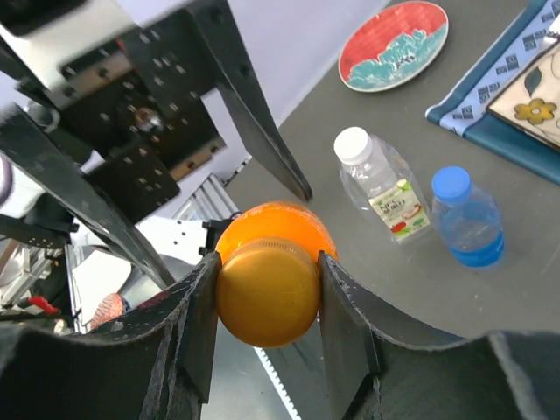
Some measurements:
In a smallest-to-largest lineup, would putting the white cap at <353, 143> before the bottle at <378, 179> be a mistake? No
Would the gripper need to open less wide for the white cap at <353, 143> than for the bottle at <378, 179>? Yes
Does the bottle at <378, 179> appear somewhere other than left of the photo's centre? Yes
